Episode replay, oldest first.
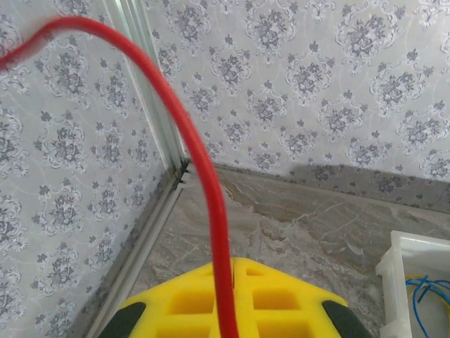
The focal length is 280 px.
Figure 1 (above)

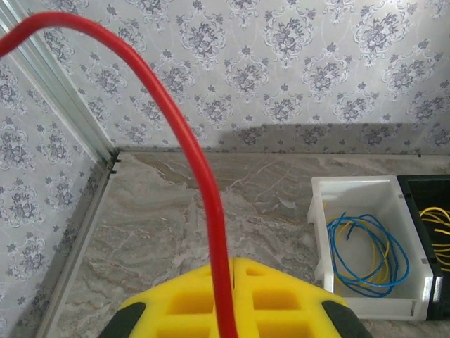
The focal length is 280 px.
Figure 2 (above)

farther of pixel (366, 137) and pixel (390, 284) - pixel (366, 137)
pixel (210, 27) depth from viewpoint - 14.5 inches
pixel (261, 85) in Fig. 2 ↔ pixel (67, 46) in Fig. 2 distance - 11.8 inches
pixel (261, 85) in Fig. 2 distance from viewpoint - 17.1 inches
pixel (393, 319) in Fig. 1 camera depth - 14.3 inches
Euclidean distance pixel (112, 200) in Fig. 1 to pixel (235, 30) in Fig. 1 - 12.8 inches
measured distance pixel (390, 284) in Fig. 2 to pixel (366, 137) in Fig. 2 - 10.8 inches
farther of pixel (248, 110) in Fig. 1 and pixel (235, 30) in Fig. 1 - pixel (248, 110) in Fig. 1
